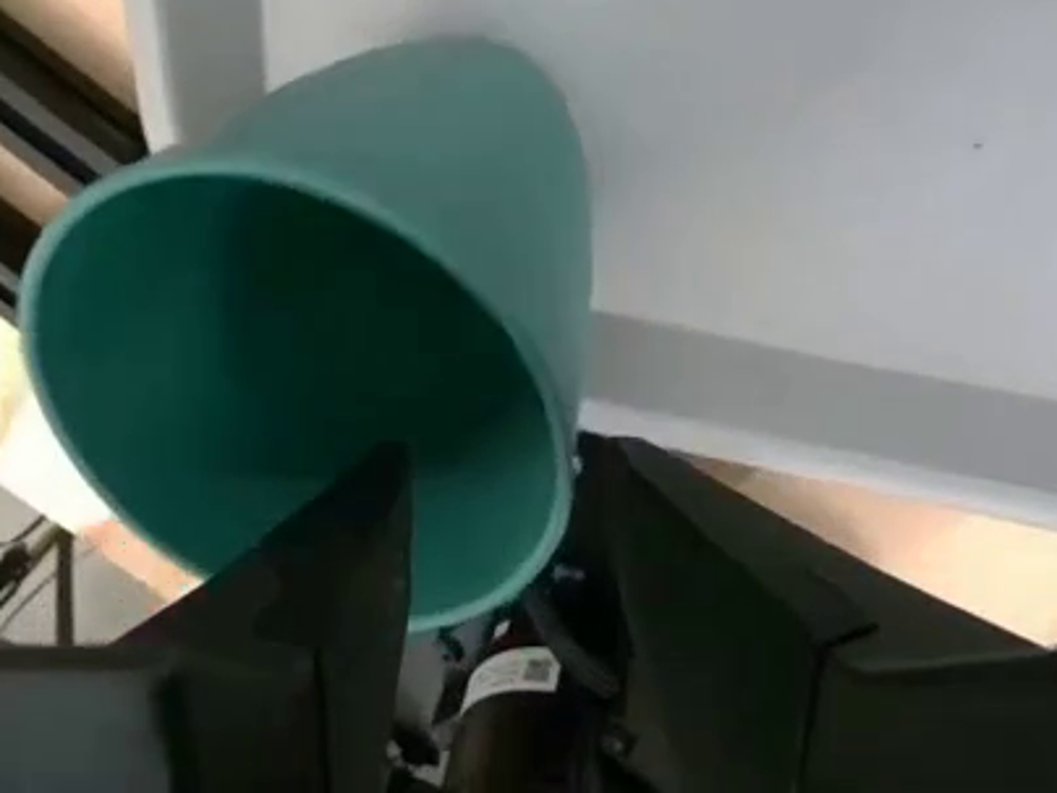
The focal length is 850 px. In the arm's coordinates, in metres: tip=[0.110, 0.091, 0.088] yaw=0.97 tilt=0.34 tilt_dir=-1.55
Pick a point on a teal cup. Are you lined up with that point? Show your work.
Teal cup: at (304, 291)
Where the gripper would land: (597, 191)
Error right in the picture ~ -0.052 m
Error up in the picture ~ -0.008 m
Picture right, in the arm's axes = (cos(yaw), sin(yaw)) = (cos(0.97), sin(0.97)) = (0.565, 0.825)
Picture up, in the arm's axes = (-sin(yaw), cos(yaw)) = (-0.825, 0.565)
Move = error right * picture right + error up * picture up = -0.052 * (0.565, 0.825) + (-0.008) * (-0.825, 0.565) = (-0.023, -0.047) m
Target = tip + move = (0.110, 0.091) + (-0.023, -0.047) = (0.087, 0.044) m
Distance to move = sqrt((-0.023)**2 + (-0.047)**2) = 0.052 m
Lined up (within 0.02 m)? 0.052 >= 0.02, so no
